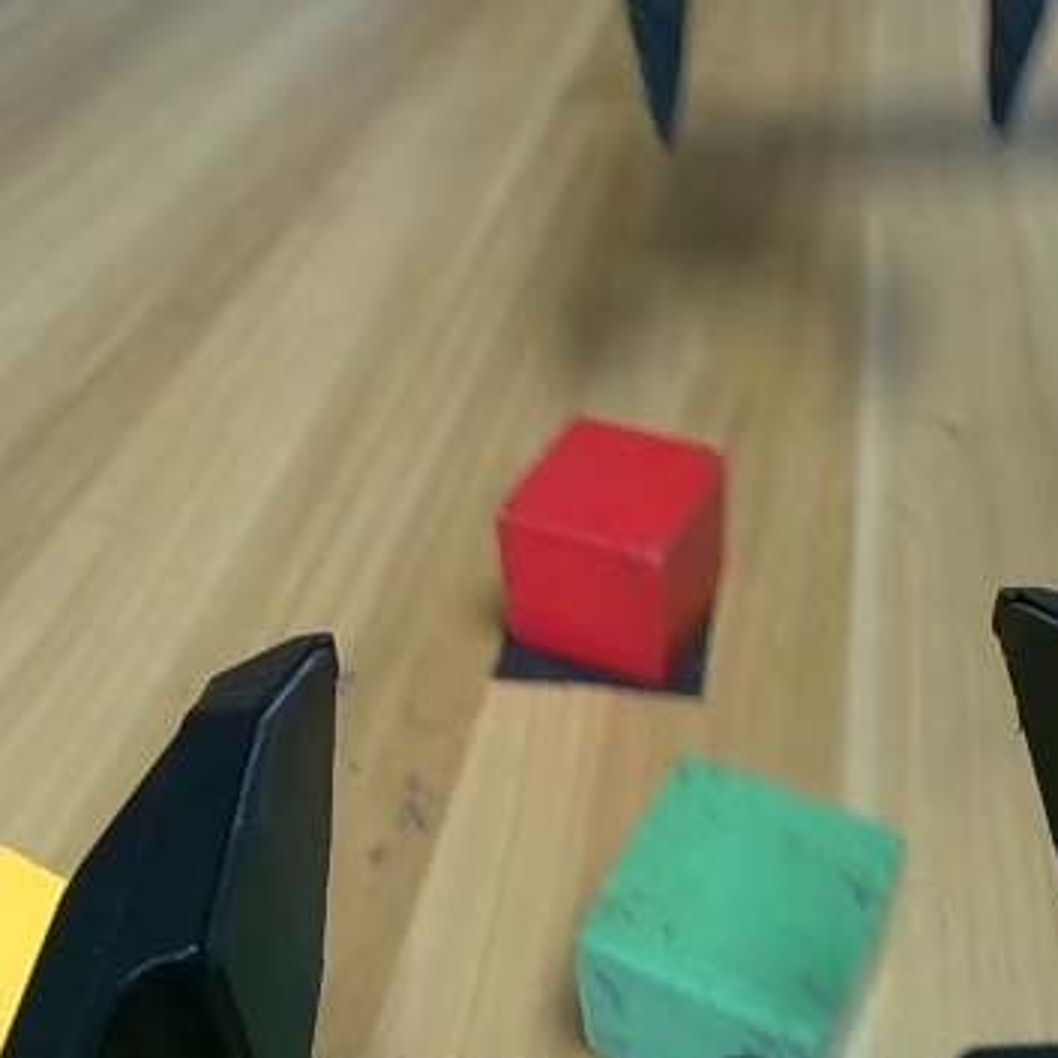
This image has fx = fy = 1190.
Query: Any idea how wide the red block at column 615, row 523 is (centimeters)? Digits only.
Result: 5.3
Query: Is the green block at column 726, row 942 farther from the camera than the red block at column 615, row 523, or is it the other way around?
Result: red block
